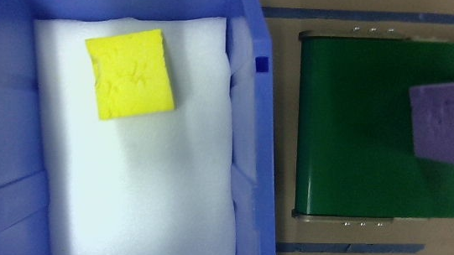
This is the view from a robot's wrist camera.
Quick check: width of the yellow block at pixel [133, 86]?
I'd estimate 5.3 centimetres.
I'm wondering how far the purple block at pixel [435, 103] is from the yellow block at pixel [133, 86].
~22.5 centimetres
